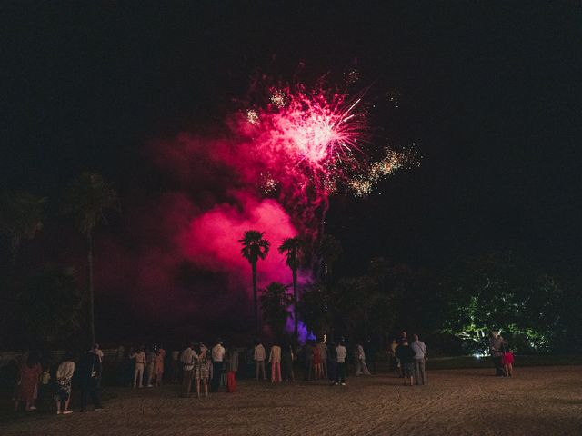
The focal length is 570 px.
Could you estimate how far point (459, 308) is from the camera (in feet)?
173

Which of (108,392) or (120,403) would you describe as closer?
(120,403)

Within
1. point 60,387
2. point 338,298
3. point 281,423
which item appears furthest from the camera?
point 338,298

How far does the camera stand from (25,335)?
44.0 metres

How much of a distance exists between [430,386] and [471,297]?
3504cm

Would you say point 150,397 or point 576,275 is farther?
point 576,275

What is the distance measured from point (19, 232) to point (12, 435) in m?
31.7

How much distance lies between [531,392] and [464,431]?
7430 mm

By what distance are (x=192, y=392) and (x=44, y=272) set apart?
77.8ft

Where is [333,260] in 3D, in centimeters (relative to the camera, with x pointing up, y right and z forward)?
(-471, 471, 6397)

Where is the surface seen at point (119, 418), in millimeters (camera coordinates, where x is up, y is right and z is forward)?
(-4884, -4175, 13977)

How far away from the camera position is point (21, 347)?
182 ft

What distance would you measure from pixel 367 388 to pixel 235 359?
757 centimetres

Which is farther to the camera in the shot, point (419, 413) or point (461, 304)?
point (461, 304)

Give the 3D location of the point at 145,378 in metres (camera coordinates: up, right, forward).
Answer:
(-7.20, -6.55, 25.75)

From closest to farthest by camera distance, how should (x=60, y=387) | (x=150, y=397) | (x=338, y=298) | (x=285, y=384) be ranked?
(x=60, y=387) → (x=150, y=397) → (x=285, y=384) → (x=338, y=298)

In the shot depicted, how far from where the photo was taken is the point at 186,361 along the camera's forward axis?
18.6 meters

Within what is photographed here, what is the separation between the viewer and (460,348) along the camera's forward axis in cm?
5697

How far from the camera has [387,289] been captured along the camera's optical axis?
73.8 meters

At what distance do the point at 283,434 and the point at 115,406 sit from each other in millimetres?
7410

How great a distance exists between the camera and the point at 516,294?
5128 centimetres

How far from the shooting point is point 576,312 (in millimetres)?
50844

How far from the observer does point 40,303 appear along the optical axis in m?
38.7
